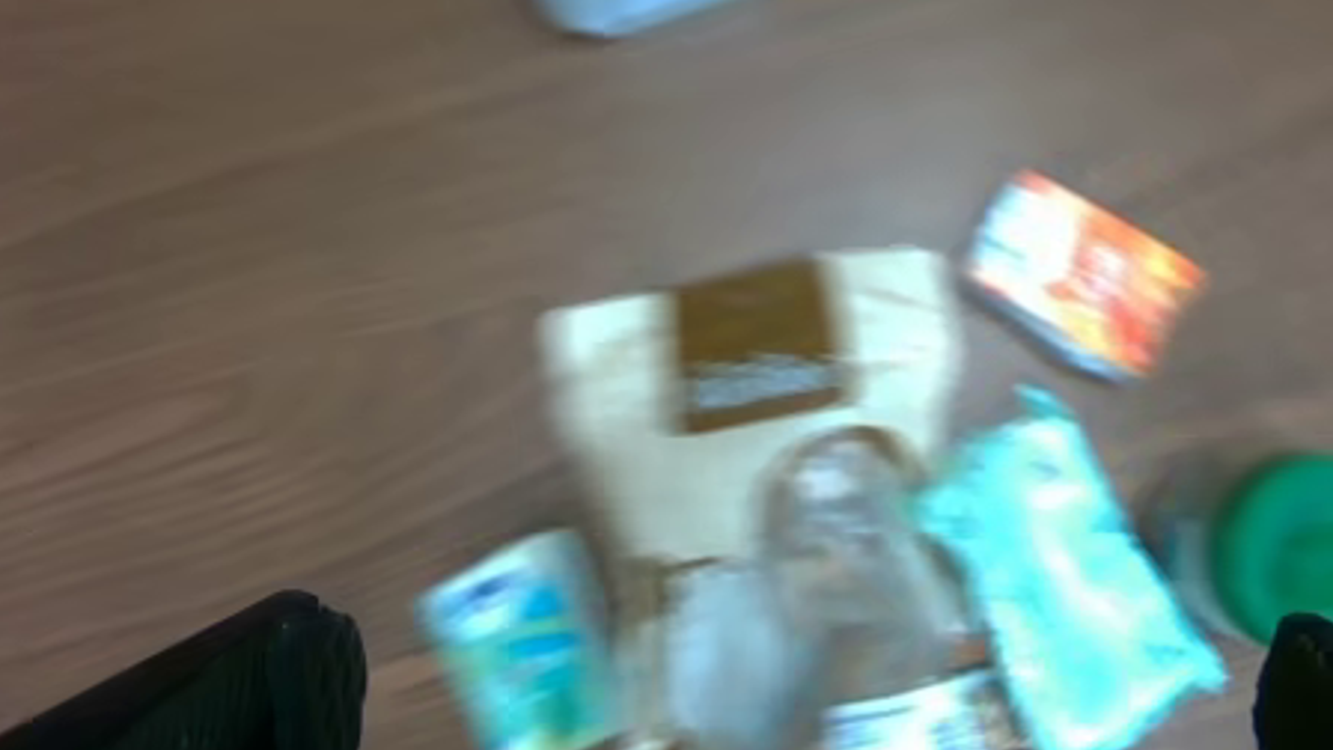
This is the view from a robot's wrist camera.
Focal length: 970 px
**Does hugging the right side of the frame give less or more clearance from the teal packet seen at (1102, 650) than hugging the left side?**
less

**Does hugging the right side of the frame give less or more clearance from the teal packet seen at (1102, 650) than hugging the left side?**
less

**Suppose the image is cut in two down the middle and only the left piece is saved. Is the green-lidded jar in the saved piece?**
no

